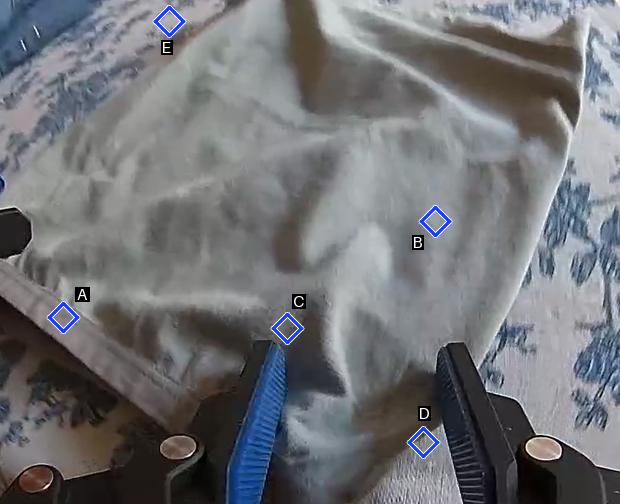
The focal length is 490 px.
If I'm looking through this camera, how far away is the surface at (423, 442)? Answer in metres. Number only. 0.11
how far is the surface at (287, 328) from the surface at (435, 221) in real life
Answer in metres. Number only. 0.06
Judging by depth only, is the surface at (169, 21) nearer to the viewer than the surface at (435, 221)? No
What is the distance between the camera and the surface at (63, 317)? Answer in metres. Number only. 0.15
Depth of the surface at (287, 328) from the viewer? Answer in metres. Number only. 0.13
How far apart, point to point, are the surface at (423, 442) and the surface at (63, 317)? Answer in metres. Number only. 0.12
